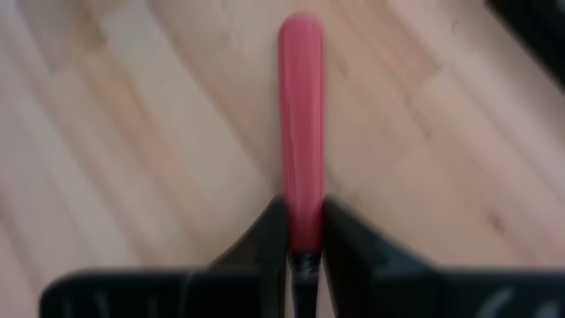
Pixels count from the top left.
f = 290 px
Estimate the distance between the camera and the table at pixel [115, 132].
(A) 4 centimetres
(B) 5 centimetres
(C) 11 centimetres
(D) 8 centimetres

C

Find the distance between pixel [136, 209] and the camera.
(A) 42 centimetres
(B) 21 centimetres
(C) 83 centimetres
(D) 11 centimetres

D

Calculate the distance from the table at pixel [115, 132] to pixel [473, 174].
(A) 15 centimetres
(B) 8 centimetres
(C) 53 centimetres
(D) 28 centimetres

A

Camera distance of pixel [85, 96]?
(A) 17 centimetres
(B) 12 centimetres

B

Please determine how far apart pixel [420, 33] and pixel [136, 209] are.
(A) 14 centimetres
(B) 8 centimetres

A

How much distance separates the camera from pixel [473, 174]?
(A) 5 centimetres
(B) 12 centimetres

B

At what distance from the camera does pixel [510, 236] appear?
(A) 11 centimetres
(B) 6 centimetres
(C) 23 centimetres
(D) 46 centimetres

A

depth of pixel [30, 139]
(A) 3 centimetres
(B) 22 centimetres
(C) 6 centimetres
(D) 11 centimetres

D

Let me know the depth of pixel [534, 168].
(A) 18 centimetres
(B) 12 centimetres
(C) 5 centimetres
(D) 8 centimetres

B

